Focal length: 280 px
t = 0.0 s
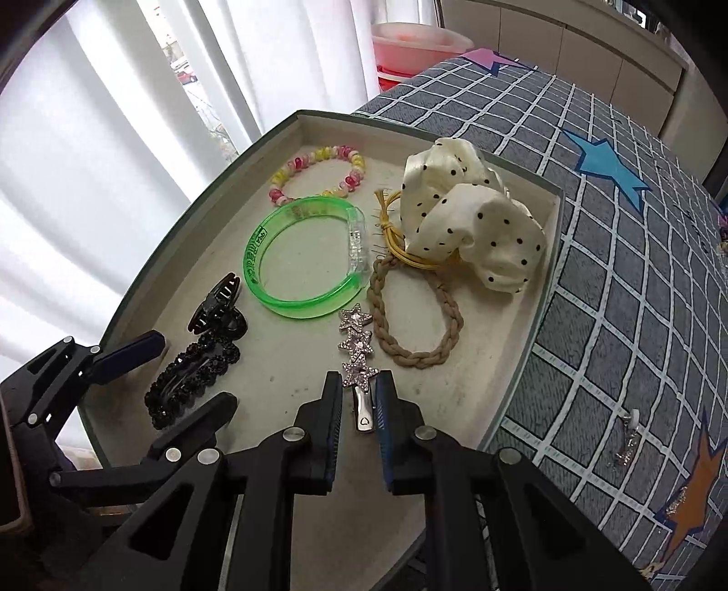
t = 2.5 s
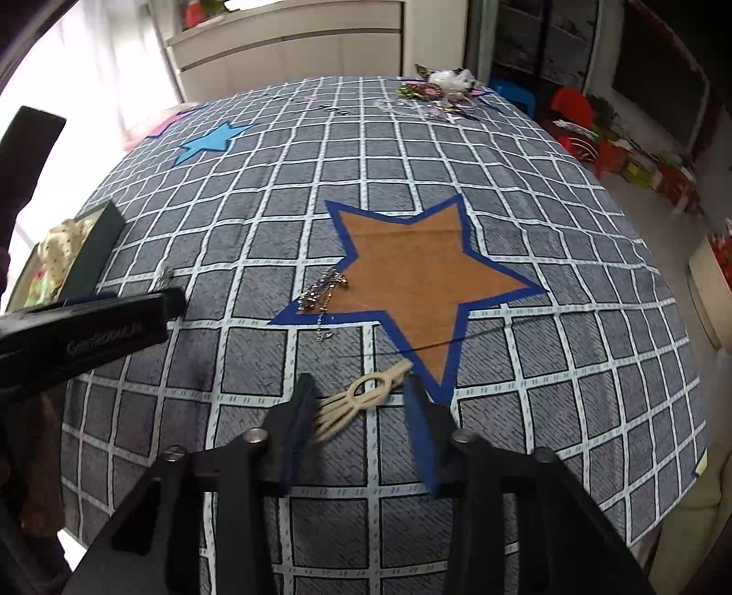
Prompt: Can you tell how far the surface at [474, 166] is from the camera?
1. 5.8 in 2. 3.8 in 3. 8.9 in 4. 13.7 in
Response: 3

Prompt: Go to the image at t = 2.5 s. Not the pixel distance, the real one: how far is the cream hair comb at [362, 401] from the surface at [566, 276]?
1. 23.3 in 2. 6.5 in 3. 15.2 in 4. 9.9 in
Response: 2

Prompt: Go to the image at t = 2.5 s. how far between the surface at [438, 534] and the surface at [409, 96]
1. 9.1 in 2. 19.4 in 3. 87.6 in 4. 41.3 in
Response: 2

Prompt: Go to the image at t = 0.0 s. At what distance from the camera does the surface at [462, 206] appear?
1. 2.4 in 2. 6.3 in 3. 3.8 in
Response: 3

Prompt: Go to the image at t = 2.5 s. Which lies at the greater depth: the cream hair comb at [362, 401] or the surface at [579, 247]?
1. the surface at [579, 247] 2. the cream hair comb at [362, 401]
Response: 1

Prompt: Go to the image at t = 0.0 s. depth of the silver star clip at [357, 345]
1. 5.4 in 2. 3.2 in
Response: 1

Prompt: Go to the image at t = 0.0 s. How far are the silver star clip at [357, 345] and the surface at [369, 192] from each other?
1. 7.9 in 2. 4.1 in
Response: 2

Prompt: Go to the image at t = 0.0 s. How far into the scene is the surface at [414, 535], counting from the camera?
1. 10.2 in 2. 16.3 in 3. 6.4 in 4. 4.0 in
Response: 4

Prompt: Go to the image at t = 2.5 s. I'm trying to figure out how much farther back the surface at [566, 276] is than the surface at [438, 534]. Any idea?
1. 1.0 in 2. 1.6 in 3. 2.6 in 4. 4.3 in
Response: 3

